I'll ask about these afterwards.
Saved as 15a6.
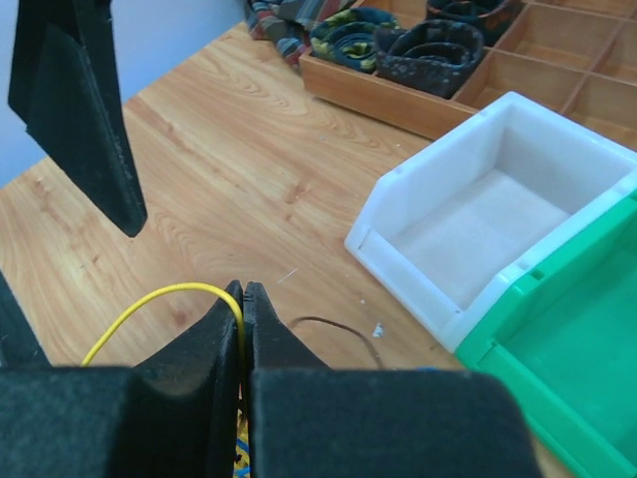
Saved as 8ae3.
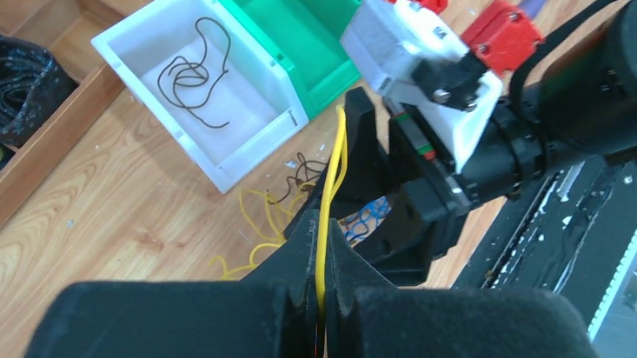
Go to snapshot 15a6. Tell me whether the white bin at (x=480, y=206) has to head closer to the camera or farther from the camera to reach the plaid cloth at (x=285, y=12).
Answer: farther
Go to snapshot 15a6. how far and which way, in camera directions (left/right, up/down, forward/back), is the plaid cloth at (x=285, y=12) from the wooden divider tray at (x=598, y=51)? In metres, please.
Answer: 0.310 to the left, 0.113 up, 0.149 forward
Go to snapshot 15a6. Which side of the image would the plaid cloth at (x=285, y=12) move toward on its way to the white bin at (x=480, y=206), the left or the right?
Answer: right
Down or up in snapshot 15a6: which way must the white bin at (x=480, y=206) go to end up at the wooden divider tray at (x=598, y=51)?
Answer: up
